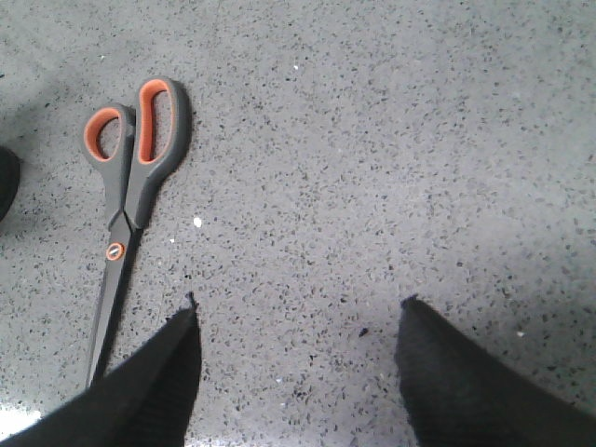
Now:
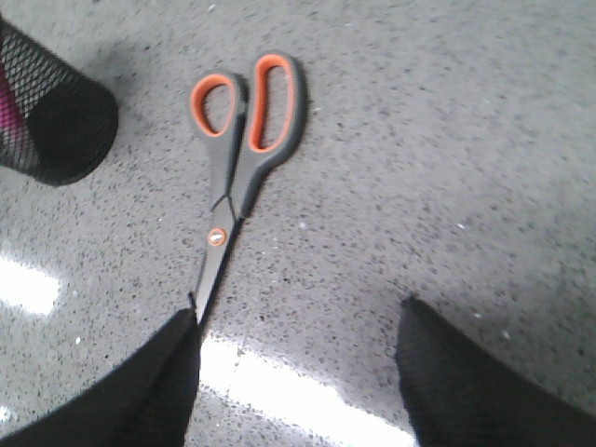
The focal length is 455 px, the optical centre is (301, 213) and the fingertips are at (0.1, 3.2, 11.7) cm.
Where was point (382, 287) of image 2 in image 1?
[275, 257]
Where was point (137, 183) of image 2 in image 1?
[42, 225]
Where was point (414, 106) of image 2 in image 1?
[283, 95]
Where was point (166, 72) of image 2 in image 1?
[64, 121]
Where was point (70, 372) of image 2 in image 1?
out of view
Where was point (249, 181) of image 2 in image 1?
[141, 192]
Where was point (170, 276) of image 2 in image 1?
[77, 303]
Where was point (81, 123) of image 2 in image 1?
out of view
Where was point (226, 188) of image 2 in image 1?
[121, 204]
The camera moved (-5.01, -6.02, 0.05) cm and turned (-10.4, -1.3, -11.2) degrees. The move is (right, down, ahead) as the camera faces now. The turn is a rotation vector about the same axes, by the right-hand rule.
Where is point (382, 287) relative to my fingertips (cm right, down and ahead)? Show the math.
Match in image 1: (275, 257)
Lens distortion: small
Without the rotation = (275, 257) rotated by (10.4, 1.3, 11.2) degrees = (285, 170)
Shift in y = 170 − 287 = -117 px
Pixels from centre = 170 − 213 = -43 px
Depth = (focal length × move down − pixels from centre × move ahead) / shift = (455 × (-6.02) − (-43) × 0.05) / (-117) = (-2739.1 − (-2.15)) / (-117) = -2736.95 / (-117) = 23.4 cm
Right of the camera = (x − centre x) × depth / focal length = (382 − 301) × 23.4 / 455 = 4.2 cm
Down from the camera = (y − centre y) × depth / focal length = (287 − 213) × 23.4 / 455 = 3.8 cm
From the fingertips = (right, down, depth) − fingertips = (4.2, 3.8, 23.4) − (0.1, 3.2, 11.7) = (4.1, 0.6, 11.7) cm
Would closing now pinch that exact spot? no
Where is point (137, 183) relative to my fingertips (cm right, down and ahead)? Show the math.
Match in image 1: (42, 225)
Lens distortion: small
Without the rotation = (42, 225) rotated by (10.4, 1.3, 11.2) degrees = (61, 92)
Shift in y = 92 − 183 = -91 px
Pixels from centre = 92 − 213 = -121 px
Depth = (focal length × move down − pixels from centre × move ahead) / shift = (455 × (-6.02) − (-121) × 0.05) / (-91) = (-2739.1 − (-6.05)) / (-91) = -2733.05 / (-91) = 30.0 cm
Right of the camera = (x − centre x) × depth / focal length = (137 − 301) × 30.0 / 455 = -10.8 cm
Down from the camera = (y − centre y) × depth / focal length = (183 − 213) × 30.0 / 455 = -2.0 cm
From the fingertips = (right, down, depth) − fingertips = (-10.8, -2.0, 30.0) − (0.1, 3.2, 11.7) = (-10.9, -5.2, 18.3) cm
Would closing now pinch that exact spot? no
